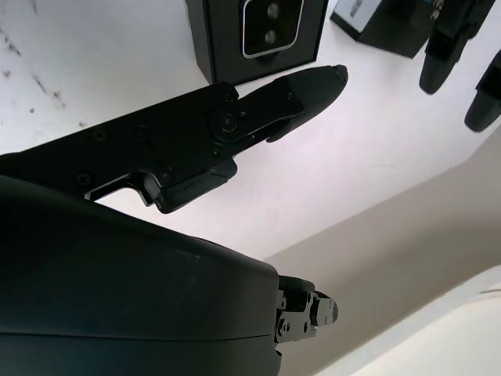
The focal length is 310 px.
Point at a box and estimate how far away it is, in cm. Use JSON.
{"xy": [246, 39], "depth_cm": 19.8}
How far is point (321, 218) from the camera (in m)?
0.705
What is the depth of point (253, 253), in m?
0.673
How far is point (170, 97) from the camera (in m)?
0.255
